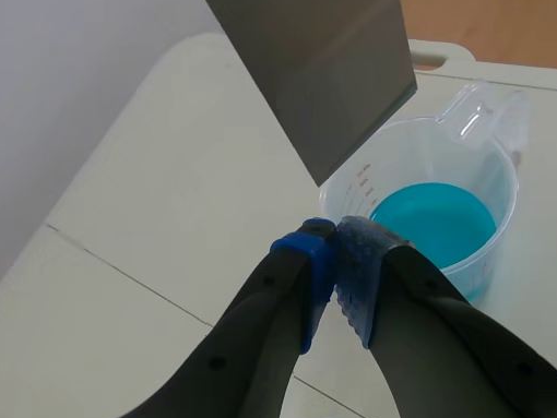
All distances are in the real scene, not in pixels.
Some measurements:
[request] How far is it from point (154, 39) over to point (259, 289)? Reply in plain English.
[reply] That's roughly 660mm.
[request] quick q: point (255, 298) under 50mm from the cam? True or false?
[reply] False.
[request] Which is farther out, point (154, 39) or point (259, 289)? Reply in plain English.
[reply] Point (154, 39) is farther.
